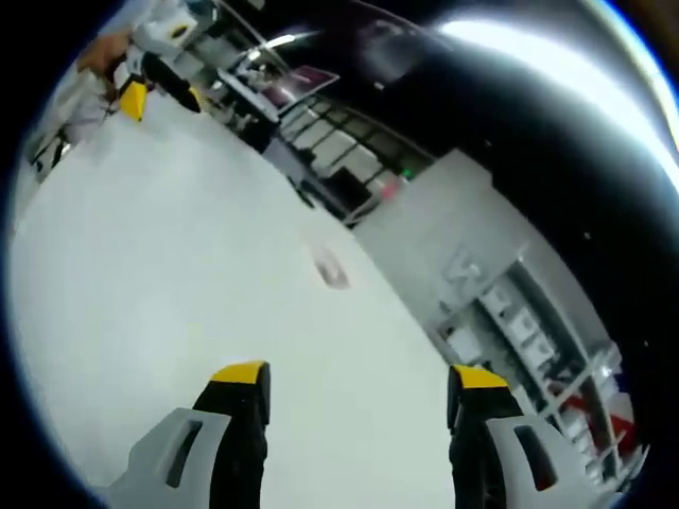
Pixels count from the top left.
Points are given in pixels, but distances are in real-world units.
> If I drew a straight line from point [487, 351] to point [516, 124], how long would it be? Reply in plain English.
The direct distance between point [487, 351] and point [516, 124] works out to 2.67 metres.
> Depth-wise, which is further back, point [514, 220] or point [265, 269]? Reply in plain English.
Comparing point [265, 269] and point [514, 220], the more distant object is point [514, 220].
> Give the depth of point [516, 124] relative to the camera. Reply in plain English.
Along the camera's viewing axis, point [516, 124] is 1.66 metres out.
> Would you say point [414, 222] or point [487, 351] is farther from the camera? Reply in plain English.
Looking at point [414, 222] and point [487, 351], the one further back is point [414, 222].
> What's the camera's distance to point [510, 228]? Reply in plain English.
Point [510, 228] appears at a camera distance of 2.40 metres.
> quick q: point [222, 293] under 0.41 metres from the cam? True or false?
True
